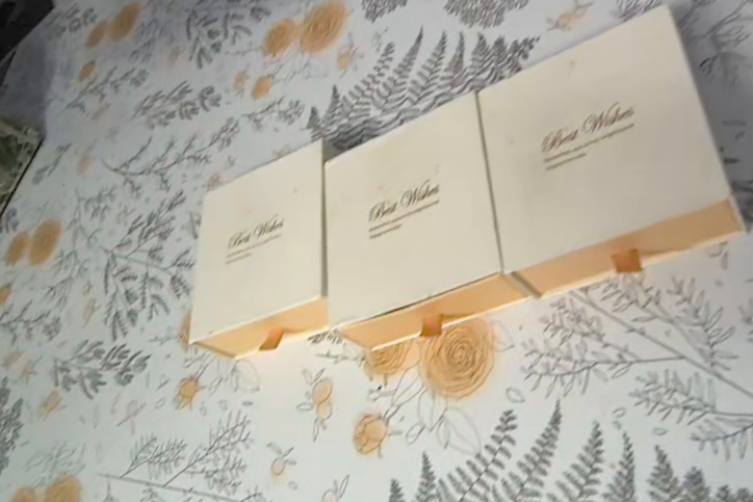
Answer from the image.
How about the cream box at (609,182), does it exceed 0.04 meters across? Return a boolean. true
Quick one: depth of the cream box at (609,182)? 28.0 centimeters or so.
